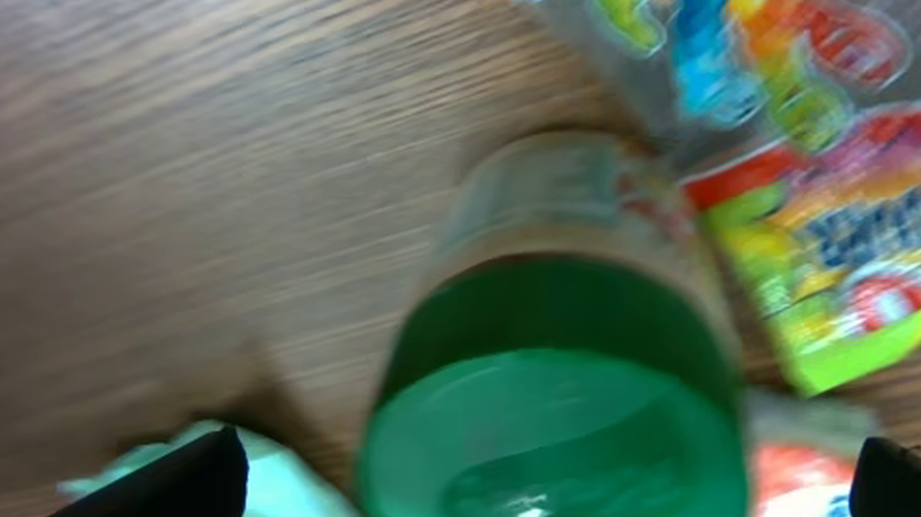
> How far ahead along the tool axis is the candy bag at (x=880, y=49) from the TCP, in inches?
1.9 inches.
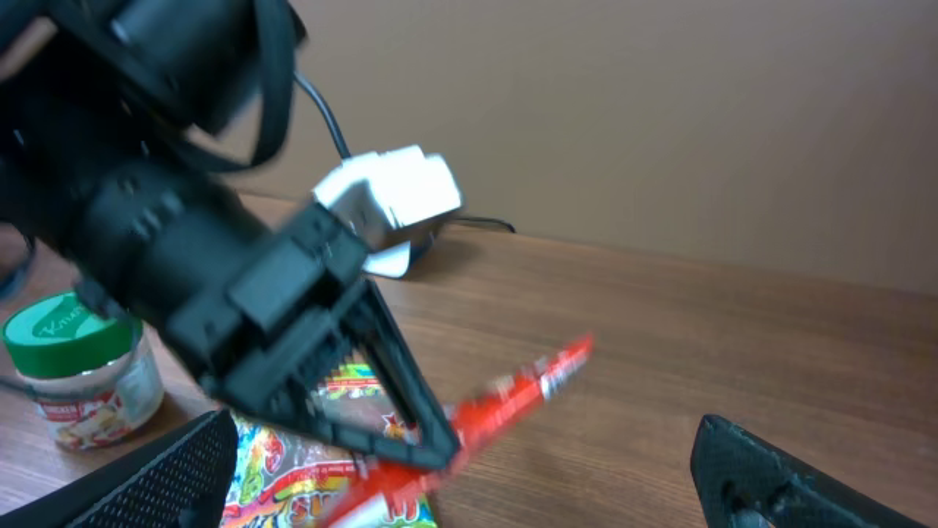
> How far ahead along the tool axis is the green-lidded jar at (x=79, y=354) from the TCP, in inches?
6.0 inches.
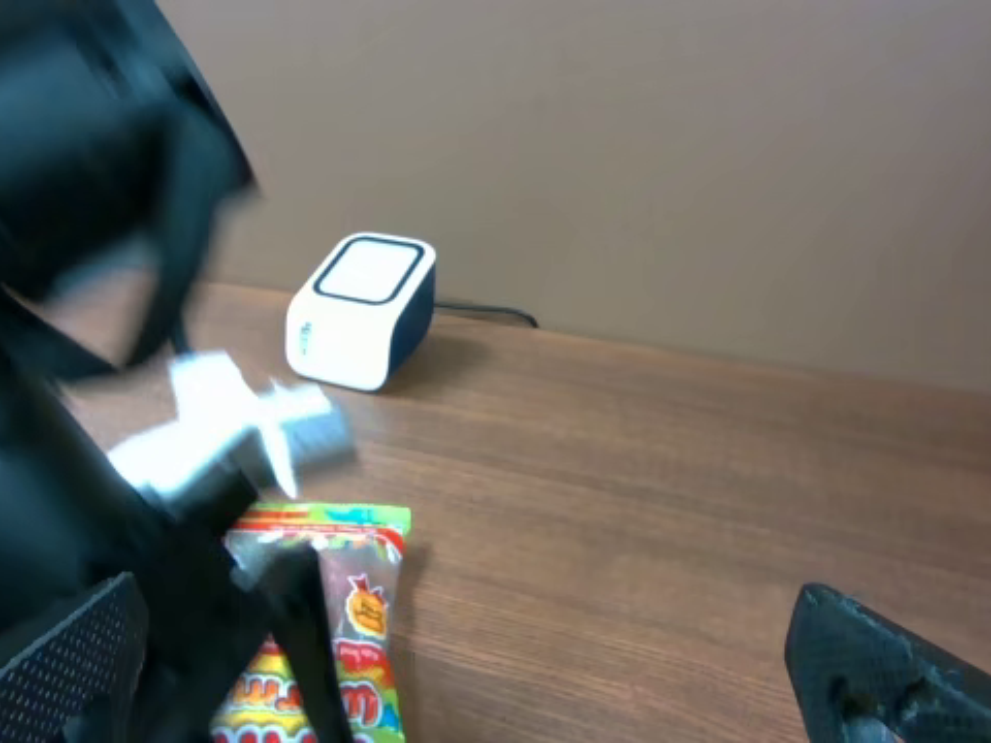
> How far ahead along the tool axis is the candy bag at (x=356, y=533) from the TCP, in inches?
7.5 inches.
